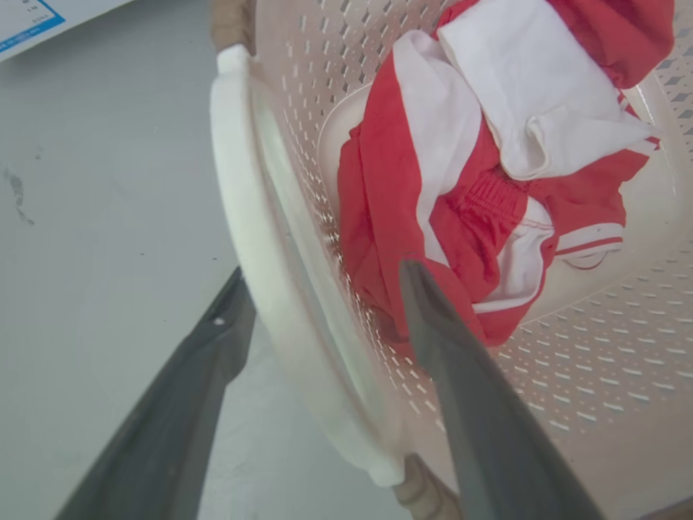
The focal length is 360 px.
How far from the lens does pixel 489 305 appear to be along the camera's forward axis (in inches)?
7.59

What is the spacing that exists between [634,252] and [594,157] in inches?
3.79

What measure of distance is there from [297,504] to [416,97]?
0.925 ft

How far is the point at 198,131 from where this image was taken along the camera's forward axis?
257mm

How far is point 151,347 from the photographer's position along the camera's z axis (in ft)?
0.86

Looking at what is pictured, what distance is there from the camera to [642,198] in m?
0.25

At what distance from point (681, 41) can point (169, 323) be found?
1.315ft

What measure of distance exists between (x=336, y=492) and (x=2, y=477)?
0.27 metres

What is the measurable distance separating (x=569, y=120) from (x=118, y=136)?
0.30m

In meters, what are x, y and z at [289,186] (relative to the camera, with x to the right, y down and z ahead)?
(-0.020, -0.026, 0.123)

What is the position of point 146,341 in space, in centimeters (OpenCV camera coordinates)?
(-15.0, 6.1, 26.2)

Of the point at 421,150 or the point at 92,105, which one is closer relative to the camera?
the point at 421,150

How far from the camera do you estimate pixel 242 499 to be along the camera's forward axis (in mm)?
260

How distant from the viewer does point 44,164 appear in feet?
0.84

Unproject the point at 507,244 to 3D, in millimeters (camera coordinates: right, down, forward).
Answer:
(89, -9, 197)

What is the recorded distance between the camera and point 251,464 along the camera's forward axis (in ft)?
0.85

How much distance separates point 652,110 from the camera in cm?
24.4

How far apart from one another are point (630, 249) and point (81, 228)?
40.2cm

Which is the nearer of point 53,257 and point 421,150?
point 421,150

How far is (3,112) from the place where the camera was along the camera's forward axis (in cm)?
25.4

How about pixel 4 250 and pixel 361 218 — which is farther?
pixel 4 250
